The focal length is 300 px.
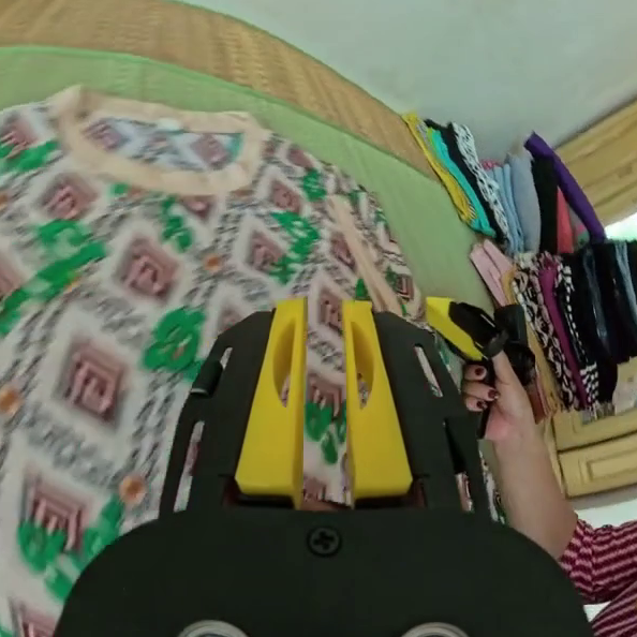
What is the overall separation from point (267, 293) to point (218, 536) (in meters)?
0.241

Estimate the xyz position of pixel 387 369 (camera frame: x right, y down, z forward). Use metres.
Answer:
(0.021, 0.016, 0.091)

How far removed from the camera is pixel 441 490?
60 millimetres

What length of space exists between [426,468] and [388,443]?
0.44 inches

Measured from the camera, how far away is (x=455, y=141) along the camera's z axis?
860mm

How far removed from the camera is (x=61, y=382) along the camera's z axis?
14.8cm

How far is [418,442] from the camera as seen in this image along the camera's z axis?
0.070 m

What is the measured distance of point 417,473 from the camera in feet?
0.209

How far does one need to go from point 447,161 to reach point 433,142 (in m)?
0.081

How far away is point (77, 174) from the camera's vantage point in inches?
7.41

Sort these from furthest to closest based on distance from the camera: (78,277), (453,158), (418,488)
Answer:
1. (453,158)
2. (78,277)
3. (418,488)

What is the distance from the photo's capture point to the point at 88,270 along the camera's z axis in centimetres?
18.0

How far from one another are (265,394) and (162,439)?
144 millimetres

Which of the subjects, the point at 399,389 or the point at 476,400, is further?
the point at 476,400

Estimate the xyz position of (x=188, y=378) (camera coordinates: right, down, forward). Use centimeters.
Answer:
(-9.5, 4.3, 20.6)

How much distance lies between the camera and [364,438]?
0.073 metres

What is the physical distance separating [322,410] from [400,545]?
0.229 metres

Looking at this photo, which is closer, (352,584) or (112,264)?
(352,584)

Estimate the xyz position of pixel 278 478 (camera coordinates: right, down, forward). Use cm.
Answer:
(-1.0, 3.7, 6.4)

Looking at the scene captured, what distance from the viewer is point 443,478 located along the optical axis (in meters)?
0.062

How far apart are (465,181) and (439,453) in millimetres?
1071

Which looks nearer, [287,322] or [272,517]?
[272,517]

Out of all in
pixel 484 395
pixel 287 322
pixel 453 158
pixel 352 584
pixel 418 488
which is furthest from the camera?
pixel 453 158
